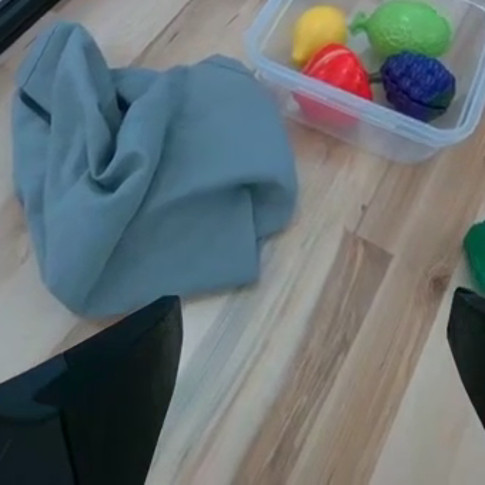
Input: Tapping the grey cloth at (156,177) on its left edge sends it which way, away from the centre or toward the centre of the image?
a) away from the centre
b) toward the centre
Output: b) toward the centre
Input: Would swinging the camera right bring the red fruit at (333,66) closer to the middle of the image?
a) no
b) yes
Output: b) yes
